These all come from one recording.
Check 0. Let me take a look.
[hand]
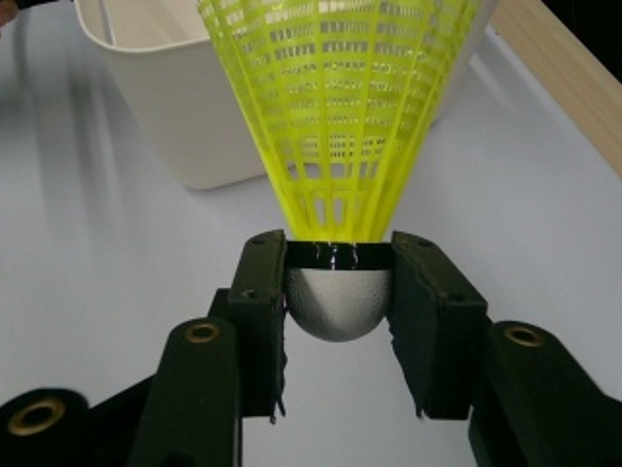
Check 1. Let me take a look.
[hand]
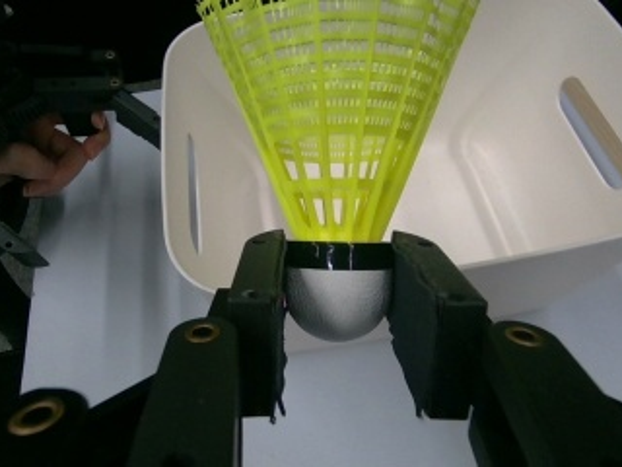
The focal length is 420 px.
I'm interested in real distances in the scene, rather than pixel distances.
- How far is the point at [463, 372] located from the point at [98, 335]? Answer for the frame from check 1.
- 30.9cm
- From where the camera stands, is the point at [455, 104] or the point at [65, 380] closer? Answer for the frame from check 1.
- the point at [65, 380]
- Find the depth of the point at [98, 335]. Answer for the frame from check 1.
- 31.3cm
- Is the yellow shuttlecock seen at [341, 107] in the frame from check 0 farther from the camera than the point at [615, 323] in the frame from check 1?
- no
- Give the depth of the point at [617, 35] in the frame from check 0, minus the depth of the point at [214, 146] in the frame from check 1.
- 95.5cm
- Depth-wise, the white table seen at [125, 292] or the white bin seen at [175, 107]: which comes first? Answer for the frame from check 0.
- the white bin
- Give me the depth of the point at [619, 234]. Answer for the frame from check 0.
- 33.2cm
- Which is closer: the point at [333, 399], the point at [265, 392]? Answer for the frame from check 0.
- the point at [265, 392]
